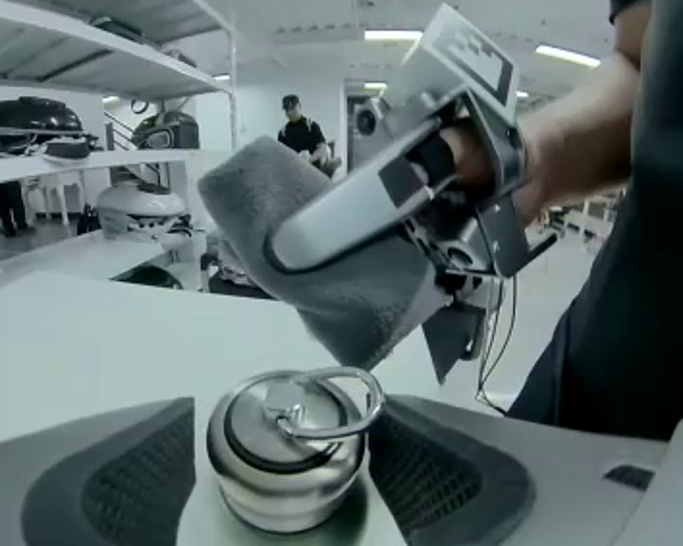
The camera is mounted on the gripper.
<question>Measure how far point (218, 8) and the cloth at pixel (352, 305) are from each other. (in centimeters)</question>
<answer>376.8</answer>
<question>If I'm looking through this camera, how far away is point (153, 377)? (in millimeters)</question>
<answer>259</answer>
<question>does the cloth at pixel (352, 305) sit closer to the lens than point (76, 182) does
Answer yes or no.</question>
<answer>yes</answer>
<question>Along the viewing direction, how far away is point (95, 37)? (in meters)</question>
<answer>0.546</answer>
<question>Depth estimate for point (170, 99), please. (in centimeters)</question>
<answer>158.8</answer>
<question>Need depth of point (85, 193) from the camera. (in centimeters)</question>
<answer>292.4</answer>
